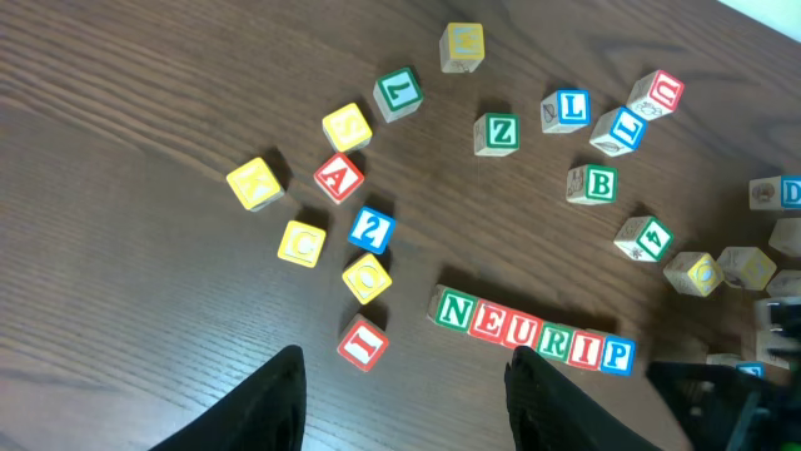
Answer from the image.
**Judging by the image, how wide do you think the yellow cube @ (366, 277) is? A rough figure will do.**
1in

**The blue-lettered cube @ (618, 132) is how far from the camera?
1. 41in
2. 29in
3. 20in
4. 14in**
4

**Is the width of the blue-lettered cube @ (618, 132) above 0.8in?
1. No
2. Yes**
2

